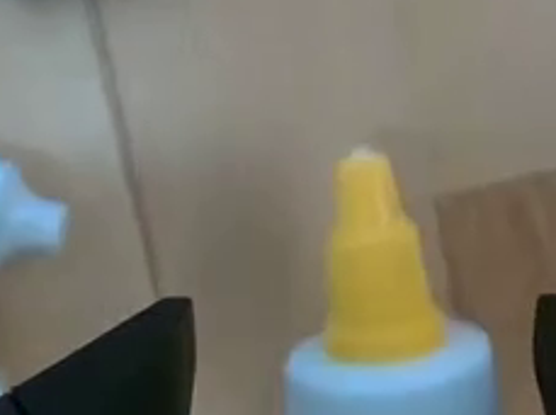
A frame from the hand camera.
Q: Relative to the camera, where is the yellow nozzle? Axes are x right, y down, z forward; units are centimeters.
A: (1.0, 1.4, 9.6)
